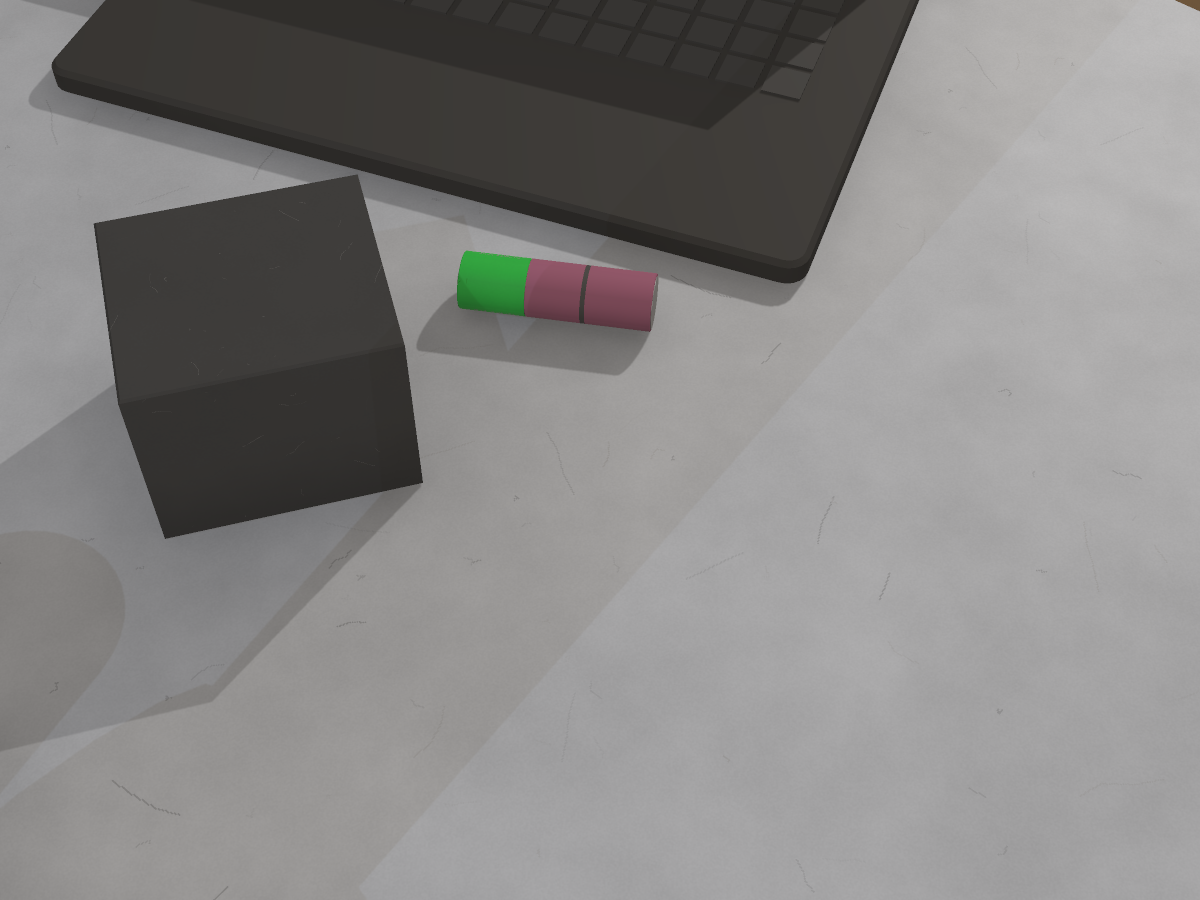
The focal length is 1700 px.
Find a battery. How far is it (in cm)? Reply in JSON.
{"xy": [557, 290], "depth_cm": 60.1}
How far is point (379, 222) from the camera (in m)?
0.647
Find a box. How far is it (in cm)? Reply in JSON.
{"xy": [257, 355], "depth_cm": 51.2}
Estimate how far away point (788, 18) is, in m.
0.704
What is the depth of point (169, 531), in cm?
55.4
